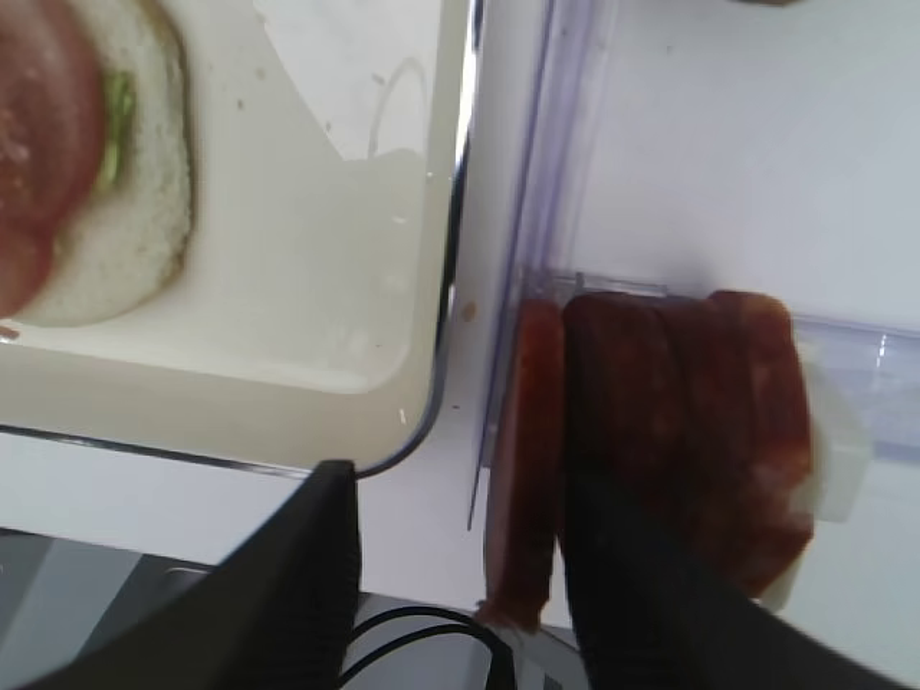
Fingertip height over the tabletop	67 mm
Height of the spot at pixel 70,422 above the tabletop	22 mm
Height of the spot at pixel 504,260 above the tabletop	0 mm
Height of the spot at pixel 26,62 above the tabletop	26 mm
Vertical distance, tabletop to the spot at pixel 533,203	0 mm
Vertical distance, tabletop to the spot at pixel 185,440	22 mm
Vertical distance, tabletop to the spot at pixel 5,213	26 mm
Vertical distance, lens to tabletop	161 mm
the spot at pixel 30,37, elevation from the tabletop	25 mm
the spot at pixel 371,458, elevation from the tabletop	24 mm
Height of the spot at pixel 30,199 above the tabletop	26 mm
